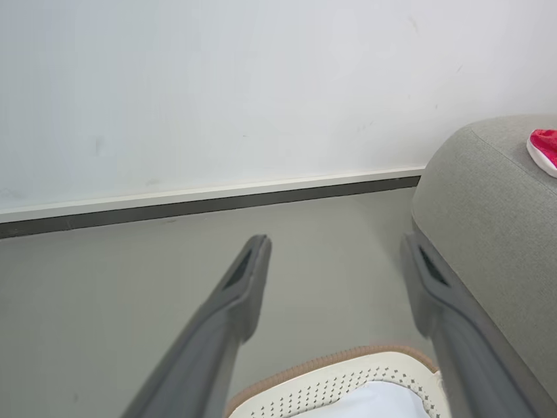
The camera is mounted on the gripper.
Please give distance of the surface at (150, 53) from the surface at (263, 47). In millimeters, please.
190
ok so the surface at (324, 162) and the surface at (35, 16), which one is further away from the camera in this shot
surface at (324, 162)
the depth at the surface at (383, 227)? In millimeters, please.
786
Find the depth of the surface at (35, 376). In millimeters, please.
511
